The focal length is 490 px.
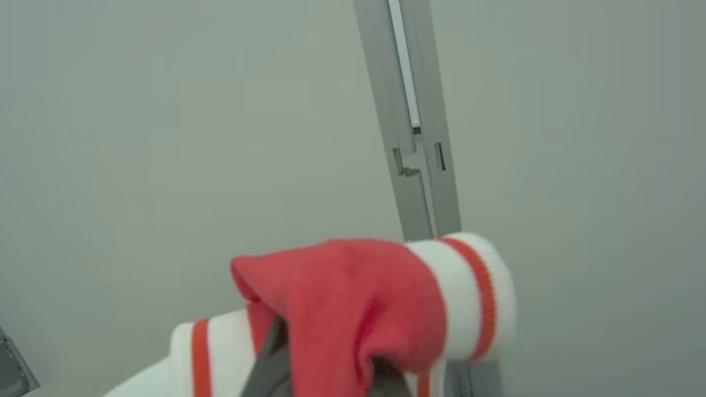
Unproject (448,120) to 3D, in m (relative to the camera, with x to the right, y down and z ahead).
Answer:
(0.107, -0.087, 0.578)

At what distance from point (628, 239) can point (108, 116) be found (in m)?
0.708

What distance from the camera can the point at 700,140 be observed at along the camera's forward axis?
0.509 metres

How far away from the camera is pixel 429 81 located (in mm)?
571

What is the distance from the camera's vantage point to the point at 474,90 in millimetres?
559

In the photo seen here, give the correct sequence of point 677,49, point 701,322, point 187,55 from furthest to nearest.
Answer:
point 187,55 > point 701,322 > point 677,49

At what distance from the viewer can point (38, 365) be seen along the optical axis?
100.7 centimetres

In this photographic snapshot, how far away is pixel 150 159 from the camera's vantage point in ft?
2.367

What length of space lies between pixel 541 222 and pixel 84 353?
0.893 m

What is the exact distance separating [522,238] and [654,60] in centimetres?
22.0

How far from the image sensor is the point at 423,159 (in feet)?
1.978

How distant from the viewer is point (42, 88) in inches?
29.05

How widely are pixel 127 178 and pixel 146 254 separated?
0.442ft

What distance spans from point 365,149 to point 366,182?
0.138ft

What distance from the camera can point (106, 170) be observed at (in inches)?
29.73

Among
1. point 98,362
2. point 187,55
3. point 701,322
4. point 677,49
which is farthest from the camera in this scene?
point 98,362

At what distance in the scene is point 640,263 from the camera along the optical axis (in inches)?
22.14

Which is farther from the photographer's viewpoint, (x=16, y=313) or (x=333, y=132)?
(x=16, y=313)

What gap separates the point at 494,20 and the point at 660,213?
0.875 feet

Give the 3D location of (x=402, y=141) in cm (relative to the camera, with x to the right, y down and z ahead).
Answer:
(5.9, -6.7, 60.3)

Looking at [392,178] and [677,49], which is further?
[392,178]

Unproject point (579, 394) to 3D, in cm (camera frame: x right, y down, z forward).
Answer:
(29.5, 25.6, 64.1)

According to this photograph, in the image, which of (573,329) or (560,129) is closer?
(560,129)
